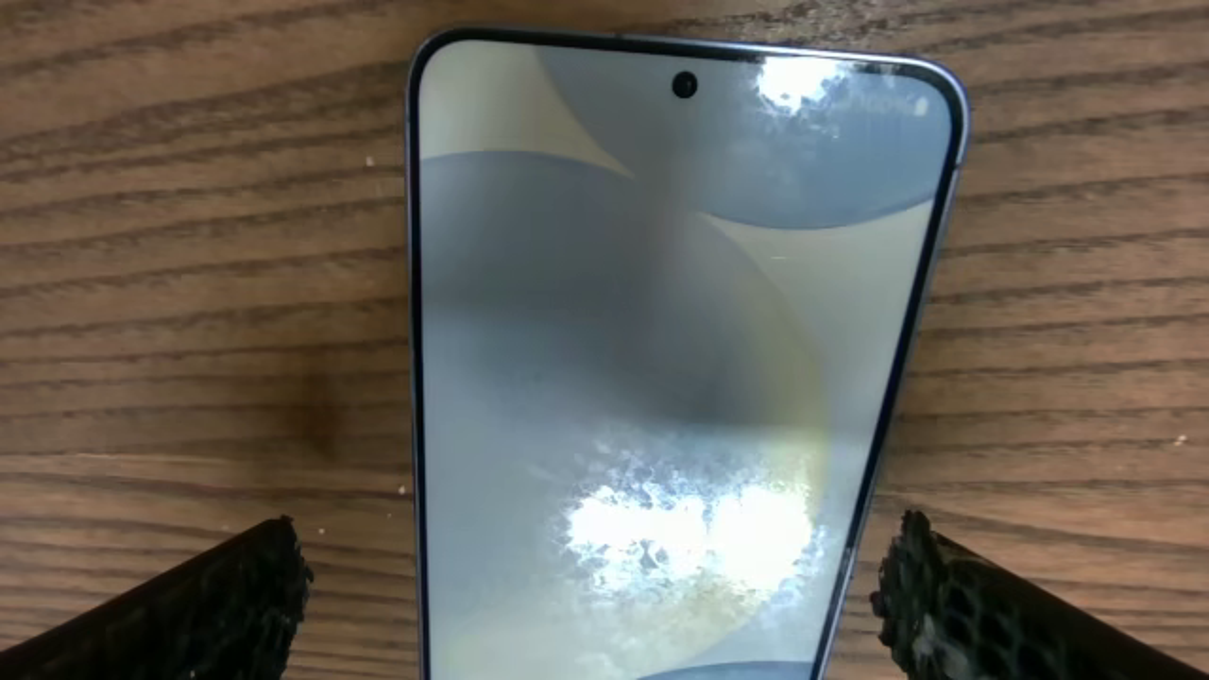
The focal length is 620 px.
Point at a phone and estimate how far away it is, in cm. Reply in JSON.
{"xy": [682, 191], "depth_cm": 8.7}
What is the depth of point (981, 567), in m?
0.079
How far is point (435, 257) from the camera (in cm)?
9.2
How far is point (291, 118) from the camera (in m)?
0.093
